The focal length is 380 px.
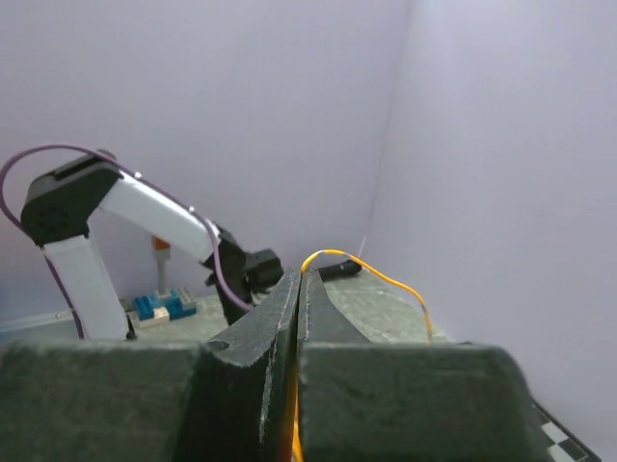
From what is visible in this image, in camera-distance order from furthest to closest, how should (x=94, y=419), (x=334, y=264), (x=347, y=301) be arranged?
(x=334, y=264)
(x=347, y=301)
(x=94, y=419)

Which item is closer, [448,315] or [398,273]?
[448,315]

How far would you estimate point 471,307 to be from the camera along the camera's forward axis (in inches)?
35.39

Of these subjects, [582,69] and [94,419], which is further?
[582,69]

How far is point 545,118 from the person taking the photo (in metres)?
0.716

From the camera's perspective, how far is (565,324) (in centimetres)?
71.7

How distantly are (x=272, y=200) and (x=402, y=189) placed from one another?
0.367 m

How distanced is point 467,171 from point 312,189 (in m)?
0.404

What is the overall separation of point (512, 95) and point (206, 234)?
66.3cm

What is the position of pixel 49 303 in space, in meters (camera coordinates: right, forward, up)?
(-0.591, 0.832, -0.166)

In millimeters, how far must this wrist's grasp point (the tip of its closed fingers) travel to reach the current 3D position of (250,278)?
542

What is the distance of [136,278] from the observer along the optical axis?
0.907m

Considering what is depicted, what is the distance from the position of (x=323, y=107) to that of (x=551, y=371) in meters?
0.780

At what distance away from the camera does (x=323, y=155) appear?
103.1 centimetres

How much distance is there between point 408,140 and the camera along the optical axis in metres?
1.034

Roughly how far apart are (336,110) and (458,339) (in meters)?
0.662

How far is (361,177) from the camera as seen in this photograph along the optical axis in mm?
1128

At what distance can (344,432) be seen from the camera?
0.029m

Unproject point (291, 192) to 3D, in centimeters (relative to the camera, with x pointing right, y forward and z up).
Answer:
(-6.5, 102.7, 10.0)

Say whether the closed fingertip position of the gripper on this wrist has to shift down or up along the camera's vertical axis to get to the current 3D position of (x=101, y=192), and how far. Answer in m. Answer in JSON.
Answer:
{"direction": "up", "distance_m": 0.065}

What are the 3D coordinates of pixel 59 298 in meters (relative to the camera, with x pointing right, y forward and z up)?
(-0.572, 0.836, -0.156)

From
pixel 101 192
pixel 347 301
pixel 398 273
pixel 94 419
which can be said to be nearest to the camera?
pixel 94 419

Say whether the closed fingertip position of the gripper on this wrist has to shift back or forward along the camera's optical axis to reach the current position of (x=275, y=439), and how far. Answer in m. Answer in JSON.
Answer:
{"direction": "back", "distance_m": 0.079}

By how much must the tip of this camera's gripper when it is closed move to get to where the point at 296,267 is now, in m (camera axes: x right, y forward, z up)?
(-0.053, 1.001, -0.097)

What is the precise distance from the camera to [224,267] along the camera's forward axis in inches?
24.22

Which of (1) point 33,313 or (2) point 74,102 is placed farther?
(1) point 33,313

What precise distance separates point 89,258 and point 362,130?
0.773m
